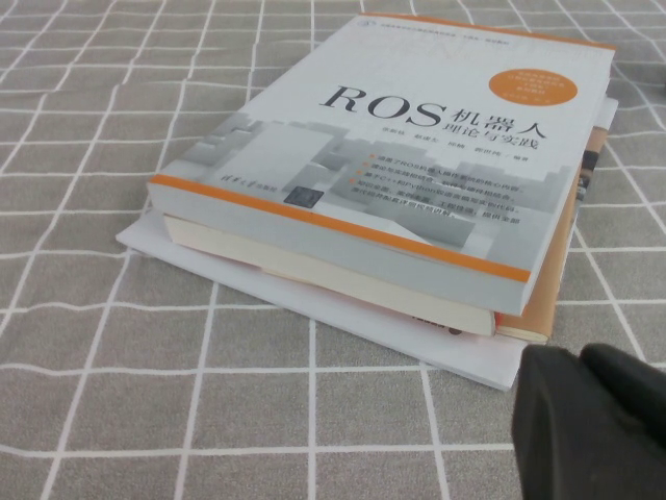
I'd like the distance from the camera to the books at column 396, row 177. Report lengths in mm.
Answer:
296
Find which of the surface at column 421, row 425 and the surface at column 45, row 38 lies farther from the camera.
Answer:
surface at column 45, row 38
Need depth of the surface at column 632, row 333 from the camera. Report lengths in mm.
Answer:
279
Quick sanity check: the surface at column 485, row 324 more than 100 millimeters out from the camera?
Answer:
yes
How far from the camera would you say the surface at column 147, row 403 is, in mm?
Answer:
262
